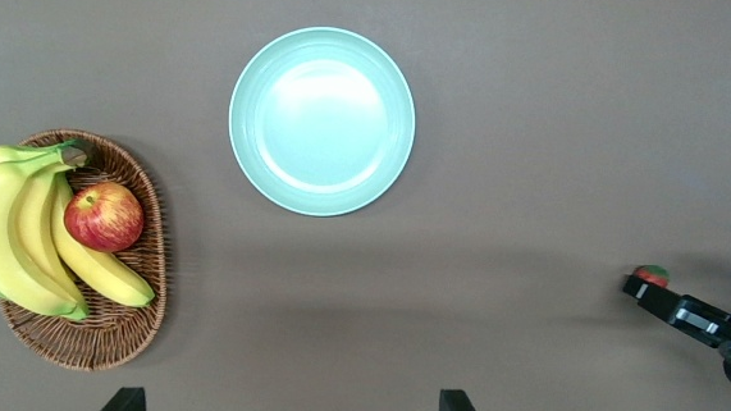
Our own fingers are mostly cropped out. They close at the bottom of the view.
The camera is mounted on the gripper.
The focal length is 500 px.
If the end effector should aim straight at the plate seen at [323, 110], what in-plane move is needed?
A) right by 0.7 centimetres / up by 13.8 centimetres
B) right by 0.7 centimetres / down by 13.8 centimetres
A
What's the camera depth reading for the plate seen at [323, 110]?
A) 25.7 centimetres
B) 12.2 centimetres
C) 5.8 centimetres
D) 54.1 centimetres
D
